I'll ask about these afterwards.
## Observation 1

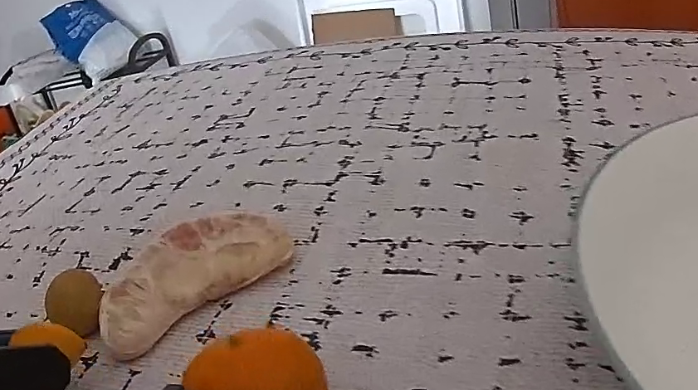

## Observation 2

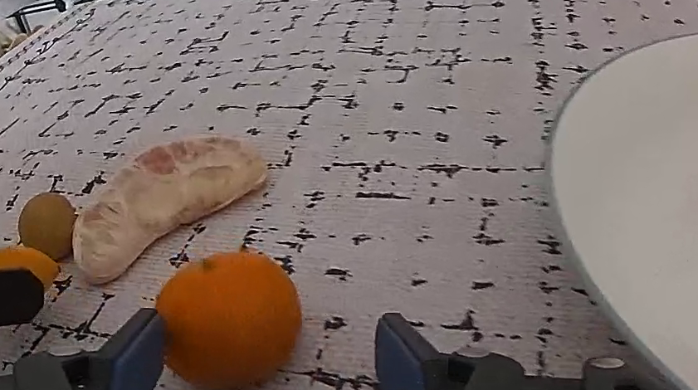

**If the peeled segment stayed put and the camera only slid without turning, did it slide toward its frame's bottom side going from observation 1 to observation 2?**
yes

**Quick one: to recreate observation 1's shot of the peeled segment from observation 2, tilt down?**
no

